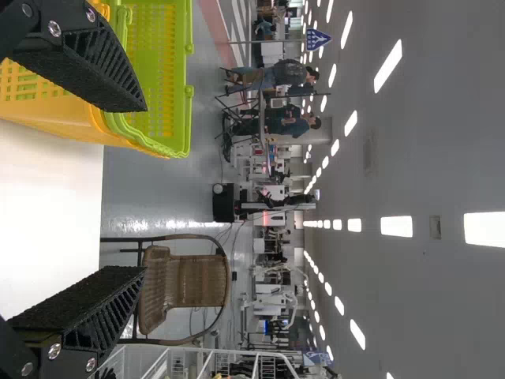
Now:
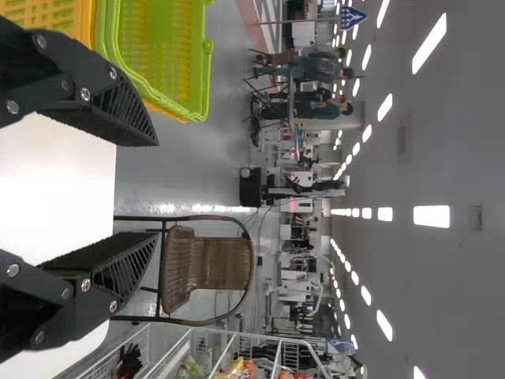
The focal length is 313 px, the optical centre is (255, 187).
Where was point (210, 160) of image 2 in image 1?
[183, 178]
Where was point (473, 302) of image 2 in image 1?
[436, 307]
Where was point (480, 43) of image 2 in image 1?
[431, 68]
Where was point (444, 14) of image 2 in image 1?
[399, 40]
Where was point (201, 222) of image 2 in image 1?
[177, 241]
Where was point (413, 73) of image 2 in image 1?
[375, 92]
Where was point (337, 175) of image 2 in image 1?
[308, 188]
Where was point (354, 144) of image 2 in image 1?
[323, 158]
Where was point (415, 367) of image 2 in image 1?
[388, 374]
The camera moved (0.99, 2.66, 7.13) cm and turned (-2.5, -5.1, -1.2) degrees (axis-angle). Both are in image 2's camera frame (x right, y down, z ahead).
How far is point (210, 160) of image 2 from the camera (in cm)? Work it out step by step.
In image 1: (183, 178)
Lens distortion: small
Without the rotation = (183, 178) rotated by (2.5, 5.1, 1.2) degrees = (212, 163)
Shift in y = 163 - 160 = 3 px, too small to triangulate
Estimated depth: about 334.4 cm
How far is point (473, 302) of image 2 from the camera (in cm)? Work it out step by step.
In image 1: (436, 307)
Lens distortion: small
Without the rotation = (436, 307) rotated by (2.5, 5.1, 1.2) degrees = (469, 302)
Shift in x = 469 - 473 = -4 px, too small to triangulate
Estimated depth: about 315.9 cm
